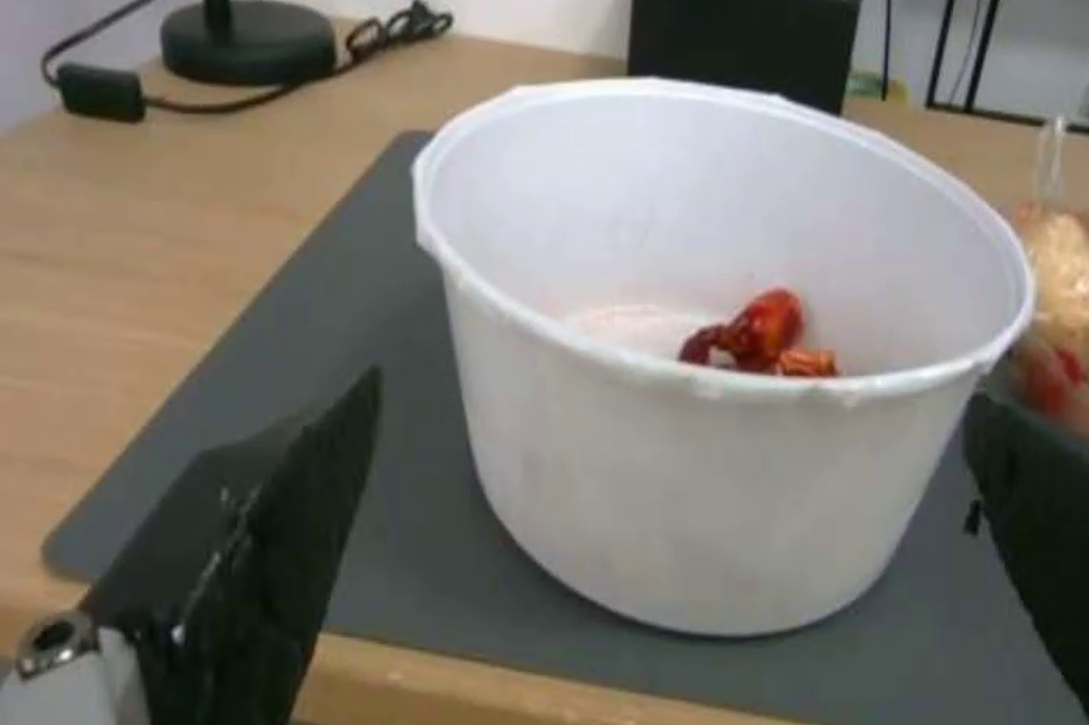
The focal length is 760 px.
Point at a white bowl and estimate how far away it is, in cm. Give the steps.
Pixel: (707, 501)
Endpoints: (414, 180), (928, 478)
Apparent size = sqrt((928 - 414)^2 + (478 - 180)^2) = 594 px
Actual size: about 20.0 cm
Depth = focal length * actual size / apparent size = 760 * 20.0 / 594 = 25.6 cm
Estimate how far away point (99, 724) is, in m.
0.067
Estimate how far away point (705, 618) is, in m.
0.273
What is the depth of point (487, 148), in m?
0.348
